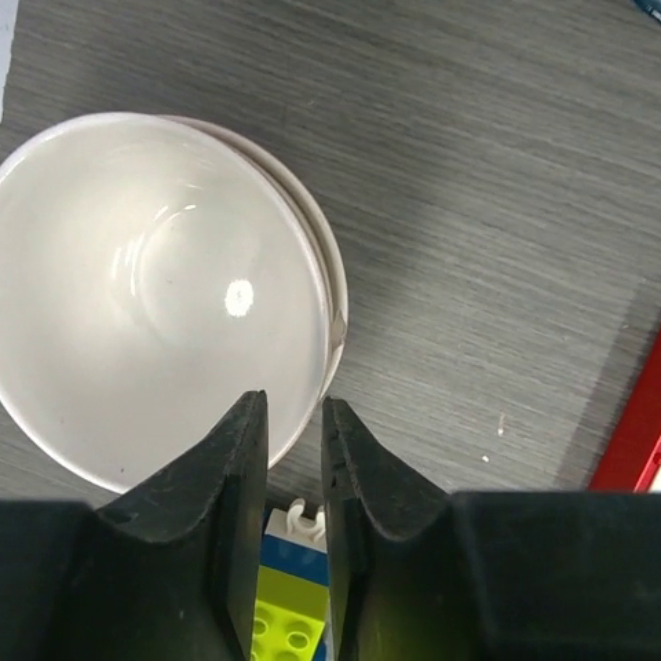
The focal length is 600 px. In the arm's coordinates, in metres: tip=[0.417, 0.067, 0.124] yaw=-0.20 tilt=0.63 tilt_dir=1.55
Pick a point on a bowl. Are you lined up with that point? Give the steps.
Bowl: pixel (149, 302)
Where the gripper would land if it went straight down: (326, 314)
Gap right in the picture: about -0.060 m
Gap up in the picture: about 0.012 m
Picture right, in the arm's axes = (cos(yaw), sin(yaw)) = (cos(-0.20), sin(-0.20)) = (0.980, -0.199)
Picture up, in the arm's axes = (-sin(yaw), cos(yaw)) = (0.199, 0.980)
Move = gap right * picture right + gap up * picture up = -0.060 * (0.980, -0.199) + 0.012 * (0.199, 0.980) = (-0.056, 0.024) m
New position = tip + move = (0.417, 0.067) + (-0.056, 0.024) = (0.361, 0.091) m
Length of the move = sqrt((-0.056)^2 + 0.024^2) = 0.061 m
Lined up (within 0.02 m)? 0.061 >= 0.02, so no
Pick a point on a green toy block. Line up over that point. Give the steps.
Green toy block: pixel (291, 598)
Where the gripper would land if it went straight down: (326, 314)
Gap right in the picture: about -0.008 m
Gap up in the picture: about -0.098 m
Picture right, in the arm's axes = (cos(yaw), sin(yaw)) = (cos(-0.20), sin(-0.20)) = (0.980, -0.199)
Picture up, in the arm's axes = (-sin(yaw), cos(yaw)) = (0.199, 0.980)
Move = gap right * picture right + gap up * picture up = -0.008 * (0.980, -0.199) + (-0.098) * (0.199, 0.980) = (-0.027, -0.094) m
New position = tip + move = (0.417, 0.067) + (-0.027, -0.094) = (0.390, -0.027) m
Length of the move = sqrt((-0.027)^2 + (-0.094)^2) = 0.098 m
Lined up already (within 0.02 m)? 0.098 >= 0.02, so no
